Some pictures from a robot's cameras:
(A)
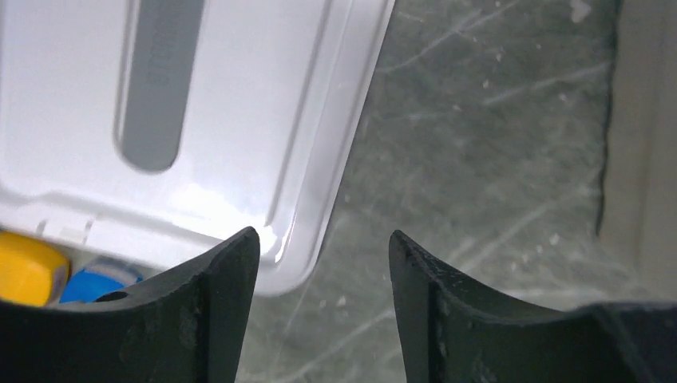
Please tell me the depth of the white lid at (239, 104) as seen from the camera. 183 millimetres
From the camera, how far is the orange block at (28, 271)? 206 millimetres
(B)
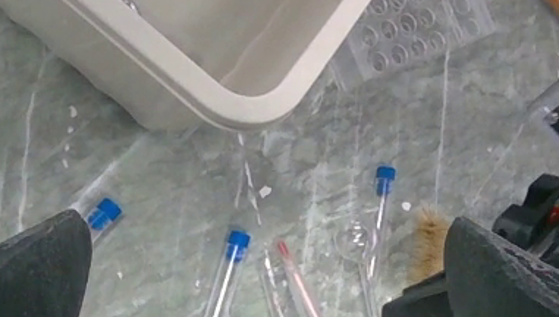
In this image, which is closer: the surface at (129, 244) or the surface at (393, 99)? the surface at (129, 244)
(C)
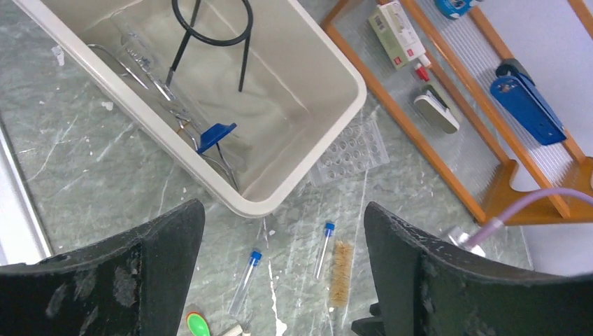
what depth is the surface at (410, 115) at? 581 millimetres
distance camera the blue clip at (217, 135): 337 millimetres
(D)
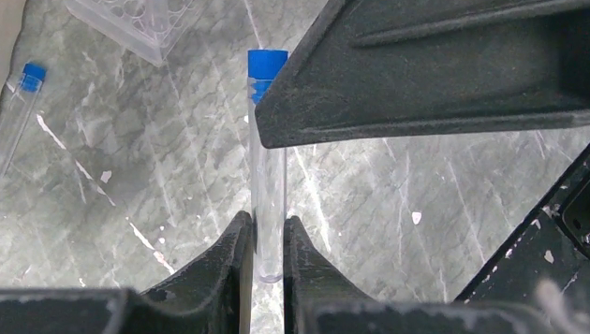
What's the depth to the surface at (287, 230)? 126 millimetres
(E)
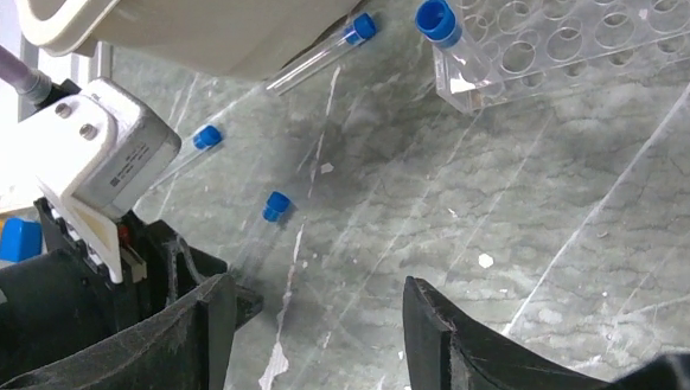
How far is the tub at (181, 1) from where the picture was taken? 242 millimetres
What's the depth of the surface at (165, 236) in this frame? 223 millimetres
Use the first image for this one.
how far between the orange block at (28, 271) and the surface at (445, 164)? 261 millimetres
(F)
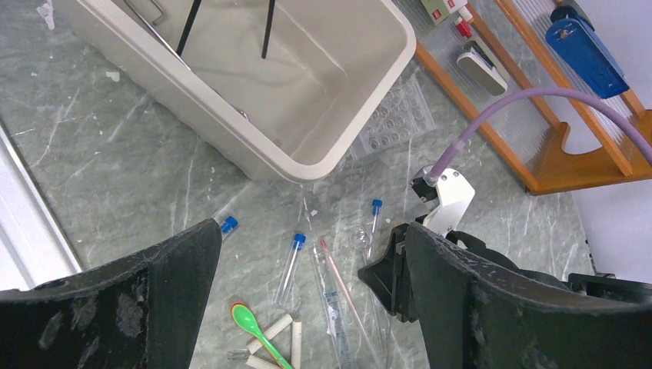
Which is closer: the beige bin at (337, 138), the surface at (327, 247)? the beige bin at (337, 138)
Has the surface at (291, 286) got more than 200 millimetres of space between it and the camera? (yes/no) yes
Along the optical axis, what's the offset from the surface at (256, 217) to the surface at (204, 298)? -246 millimetres
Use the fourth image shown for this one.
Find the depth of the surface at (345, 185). 326 millimetres
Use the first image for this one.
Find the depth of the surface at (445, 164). 209 millimetres
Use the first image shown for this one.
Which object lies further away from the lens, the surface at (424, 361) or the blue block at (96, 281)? the blue block at (96, 281)
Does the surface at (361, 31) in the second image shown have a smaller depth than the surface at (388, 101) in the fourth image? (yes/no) no
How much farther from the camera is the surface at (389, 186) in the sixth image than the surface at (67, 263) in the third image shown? 398 millimetres
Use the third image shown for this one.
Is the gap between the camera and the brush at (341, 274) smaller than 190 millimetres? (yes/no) no
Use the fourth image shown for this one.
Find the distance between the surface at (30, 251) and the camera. 265 millimetres
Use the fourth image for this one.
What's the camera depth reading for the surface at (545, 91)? 90 millimetres
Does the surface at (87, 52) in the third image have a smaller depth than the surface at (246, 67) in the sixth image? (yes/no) yes
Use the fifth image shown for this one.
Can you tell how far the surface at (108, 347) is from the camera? 92 millimetres
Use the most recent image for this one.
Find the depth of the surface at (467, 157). 552 millimetres
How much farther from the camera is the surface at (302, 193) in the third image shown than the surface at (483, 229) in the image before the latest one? 192 millimetres
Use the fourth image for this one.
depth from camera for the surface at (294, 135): 108 millimetres
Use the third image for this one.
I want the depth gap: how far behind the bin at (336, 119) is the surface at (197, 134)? 55 millimetres
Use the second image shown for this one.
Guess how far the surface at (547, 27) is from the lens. 559 millimetres
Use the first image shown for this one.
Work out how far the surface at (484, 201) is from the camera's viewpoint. 215 millimetres
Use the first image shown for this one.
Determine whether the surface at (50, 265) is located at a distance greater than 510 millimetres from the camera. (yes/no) no
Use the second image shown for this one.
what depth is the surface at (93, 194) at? 366 millimetres
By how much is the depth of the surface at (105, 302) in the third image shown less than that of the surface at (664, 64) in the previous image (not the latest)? 154 millimetres
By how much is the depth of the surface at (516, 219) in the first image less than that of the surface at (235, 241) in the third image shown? 176 millimetres
